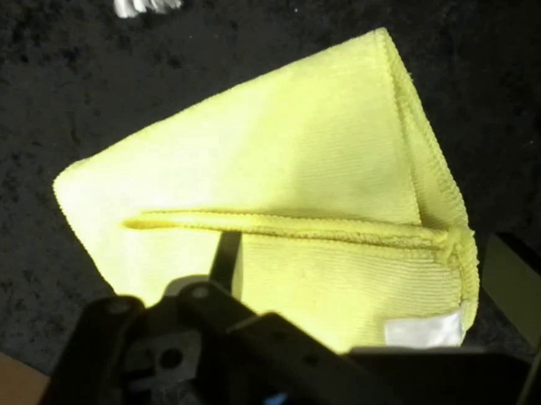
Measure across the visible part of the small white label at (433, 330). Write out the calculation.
Real span ~ 3.5 cm
Opposite edges: (384, 337), (461, 327)
Span in the image = sqrt((461 - 384)**2 + (337 - 327)**2) = 78 px
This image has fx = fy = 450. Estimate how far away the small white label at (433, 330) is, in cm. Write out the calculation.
Distance = focal length * real span / span in the image = 450 * 3.5 / 78 = 20.2 cm
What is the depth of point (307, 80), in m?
0.186
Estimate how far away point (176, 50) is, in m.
0.208
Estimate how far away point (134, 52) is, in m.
0.211
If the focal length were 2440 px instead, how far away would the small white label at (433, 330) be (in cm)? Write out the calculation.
Distance = focal length * real span / span in the image = 2440 * 3.5 / 78 = 109.5 cm
